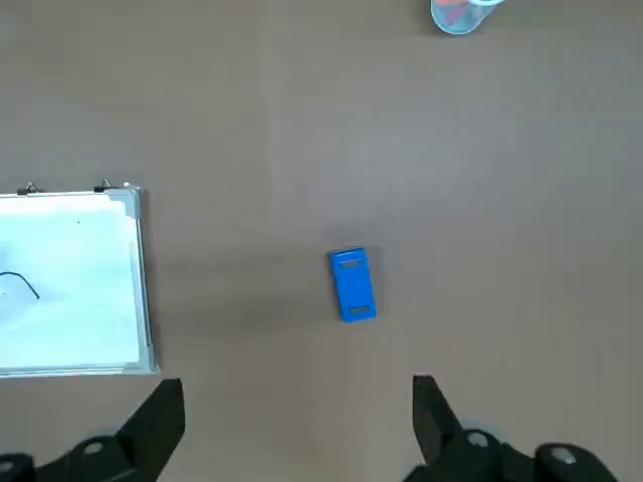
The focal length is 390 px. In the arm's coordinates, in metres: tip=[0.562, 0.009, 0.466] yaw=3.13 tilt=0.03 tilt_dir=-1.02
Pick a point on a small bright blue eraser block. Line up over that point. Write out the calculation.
Small bright blue eraser block: at (349, 263)
Where the gripper would land: (322, 250)
Gap right in the image: about 0.039 m
Gap up in the image: about -0.017 m
Image right, in the arm's axes = (cos(yaw), sin(yaw)) = (cos(3.13), sin(3.13)) = (-1.000, 0.012)
Image up, in the arm's axes = (-sin(yaw), cos(yaw)) = (-0.012, -1.000)
Move = gap right * image right + gap up * image up = 0.039 * (-1.000, 0.012) + (-0.017) * (-0.012, -1.000) = (-0.039, 0.017) m
New position = tip + move = (0.562, 0.009) + (-0.039, 0.017) = (0.523, 0.026) m
Distance to move = sqrt((-0.039)^2 + 0.017^2) = 0.043 m
Lined up already (within 0.02 m)? 0.043 >= 0.02, so no
